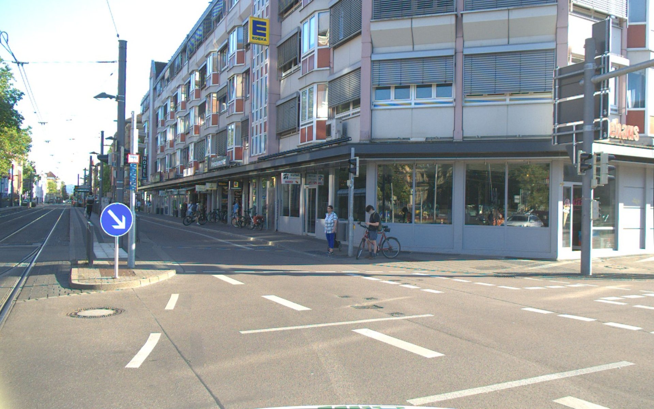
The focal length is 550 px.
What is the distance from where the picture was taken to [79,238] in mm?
20933

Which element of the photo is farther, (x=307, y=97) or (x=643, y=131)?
(x=307, y=97)

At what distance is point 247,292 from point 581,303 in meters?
5.72

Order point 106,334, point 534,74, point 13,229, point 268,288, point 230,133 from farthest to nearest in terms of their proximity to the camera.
point 230,133
point 13,229
point 534,74
point 268,288
point 106,334

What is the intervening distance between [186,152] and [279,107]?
2720 cm

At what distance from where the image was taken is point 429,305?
28.9 feet

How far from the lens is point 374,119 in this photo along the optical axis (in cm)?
1997

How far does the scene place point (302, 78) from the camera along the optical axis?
25409mm

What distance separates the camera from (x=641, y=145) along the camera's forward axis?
62.0ft

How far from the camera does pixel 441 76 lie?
62.7 ft

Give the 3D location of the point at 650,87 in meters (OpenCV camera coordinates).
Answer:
(12.51, -4.27, 21.63)

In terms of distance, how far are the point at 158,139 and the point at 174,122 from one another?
10354 millimetres

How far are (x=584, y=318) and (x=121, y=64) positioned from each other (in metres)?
15.9

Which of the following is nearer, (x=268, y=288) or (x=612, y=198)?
(x=268, y=288)

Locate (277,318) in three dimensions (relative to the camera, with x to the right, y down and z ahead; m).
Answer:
(-0.75, 1.51, 7.46)

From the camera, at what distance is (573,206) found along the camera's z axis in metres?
18.9

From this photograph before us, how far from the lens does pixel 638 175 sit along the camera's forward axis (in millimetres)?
20773

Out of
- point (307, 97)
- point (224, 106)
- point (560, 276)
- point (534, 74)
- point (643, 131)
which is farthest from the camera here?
point (224, 106)

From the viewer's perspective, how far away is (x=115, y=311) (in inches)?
304

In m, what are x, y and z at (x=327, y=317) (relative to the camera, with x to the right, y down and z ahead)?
(-0.06, 1.54, 7.63)

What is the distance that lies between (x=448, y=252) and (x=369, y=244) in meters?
3.09

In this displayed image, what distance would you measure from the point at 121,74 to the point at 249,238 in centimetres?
983
